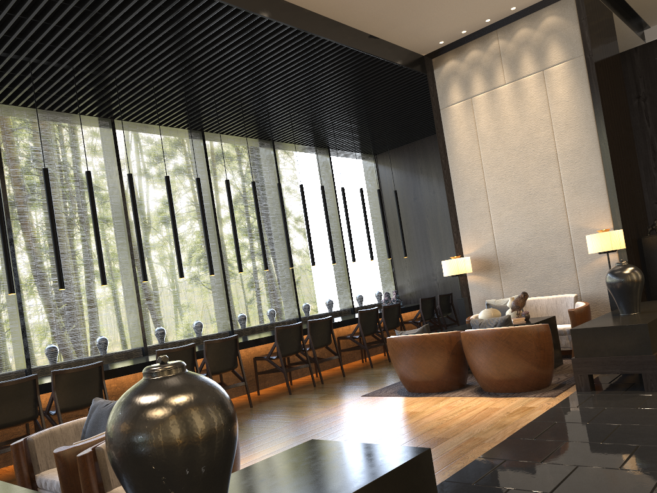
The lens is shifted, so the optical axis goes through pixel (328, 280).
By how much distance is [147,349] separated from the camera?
771 cm

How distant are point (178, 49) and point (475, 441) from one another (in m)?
4.92

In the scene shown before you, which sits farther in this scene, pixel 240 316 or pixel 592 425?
pixel 240 316

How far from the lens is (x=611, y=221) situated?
649 cm

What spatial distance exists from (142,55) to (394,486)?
573cm

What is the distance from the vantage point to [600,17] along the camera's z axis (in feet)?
22.7

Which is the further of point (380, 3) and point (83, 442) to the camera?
point (380, 3)

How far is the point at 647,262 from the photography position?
22.1 ft

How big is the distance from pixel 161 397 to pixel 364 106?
8.25 metres

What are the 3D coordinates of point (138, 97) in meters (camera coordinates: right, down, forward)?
(-2.40, -2.30, 7.17)

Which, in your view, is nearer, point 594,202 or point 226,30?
point 226,30

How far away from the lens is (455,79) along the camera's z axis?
762 cm

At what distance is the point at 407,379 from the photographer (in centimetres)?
562

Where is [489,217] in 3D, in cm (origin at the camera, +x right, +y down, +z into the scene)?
(212, -83, 746)

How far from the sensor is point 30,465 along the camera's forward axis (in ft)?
10.9

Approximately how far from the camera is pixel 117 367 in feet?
19.2

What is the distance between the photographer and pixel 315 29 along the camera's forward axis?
619 cm

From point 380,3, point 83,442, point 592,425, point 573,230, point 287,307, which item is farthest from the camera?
point 287,307

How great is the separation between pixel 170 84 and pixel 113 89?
2.28 feet

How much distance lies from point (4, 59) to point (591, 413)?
6.23 m

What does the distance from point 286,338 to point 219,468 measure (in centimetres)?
565

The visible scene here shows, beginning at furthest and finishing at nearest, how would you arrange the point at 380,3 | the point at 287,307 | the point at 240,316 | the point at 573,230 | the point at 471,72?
the point at 287,307
the point at 240,316
the point at 471,72
the point at 573,230
the point at 380,3

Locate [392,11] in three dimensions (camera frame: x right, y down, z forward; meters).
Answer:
(0.73, -3.06, 6.48)
